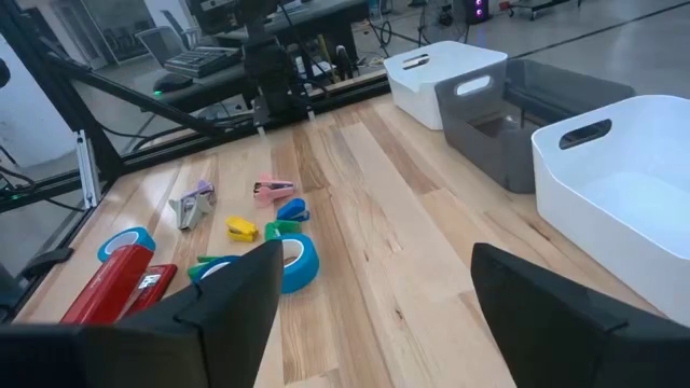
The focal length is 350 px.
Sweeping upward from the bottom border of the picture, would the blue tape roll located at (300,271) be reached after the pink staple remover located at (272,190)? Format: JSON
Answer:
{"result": "no"}
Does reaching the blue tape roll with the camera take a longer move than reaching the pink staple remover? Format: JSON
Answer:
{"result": "no"}
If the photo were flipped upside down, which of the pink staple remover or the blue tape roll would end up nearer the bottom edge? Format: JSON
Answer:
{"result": "the pink staple remover"}
